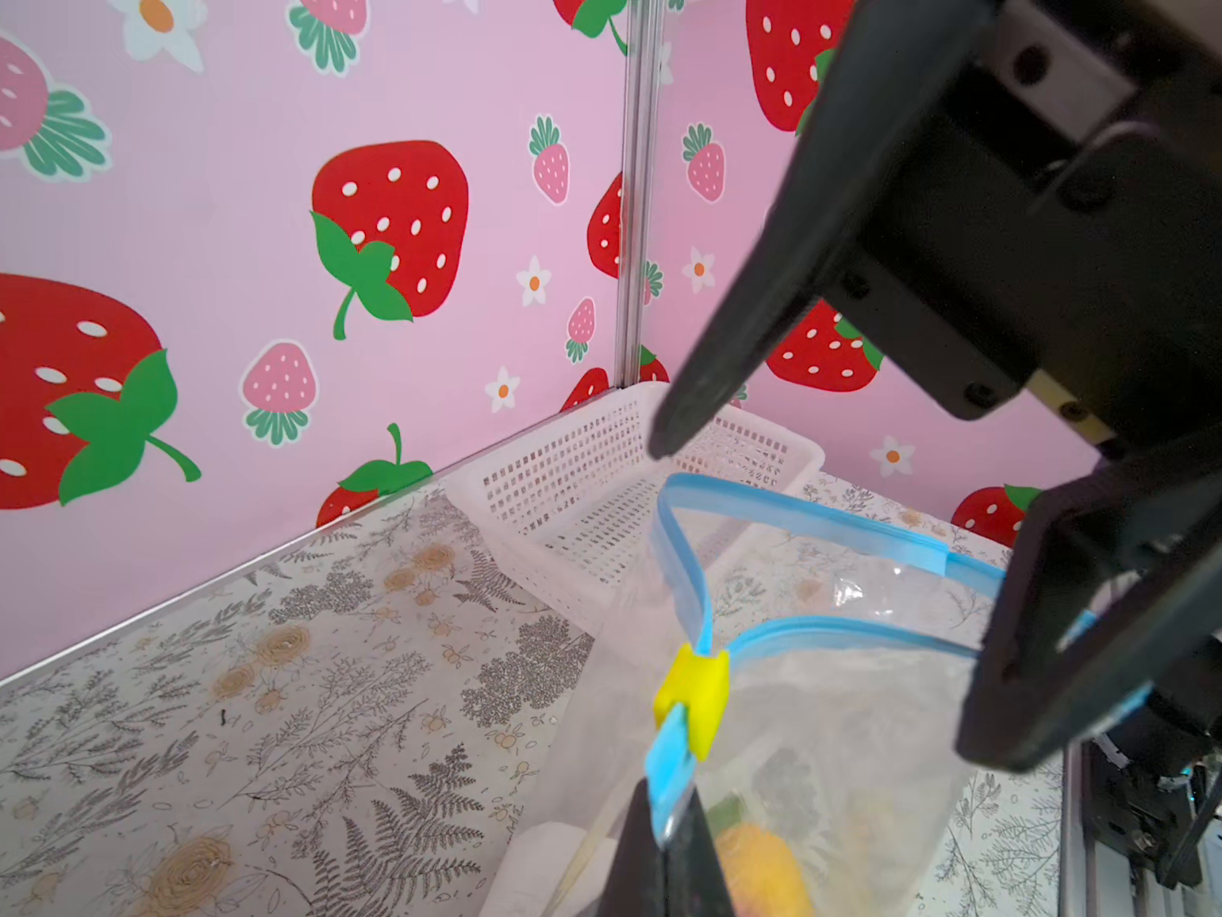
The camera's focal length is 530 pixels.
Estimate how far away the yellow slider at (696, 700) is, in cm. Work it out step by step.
True size ≈ 1.2 cm
Edges: (661, 686), (724, 711)
Apparent size = √((724 - 661)² + (711 - 686)²) = 68 px
Depth = focal length · true size / apparent size = 530 · 1.2 / 68 = 9.4 cm
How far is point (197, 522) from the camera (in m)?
0.51
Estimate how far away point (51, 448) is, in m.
0.41
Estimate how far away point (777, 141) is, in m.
0.70
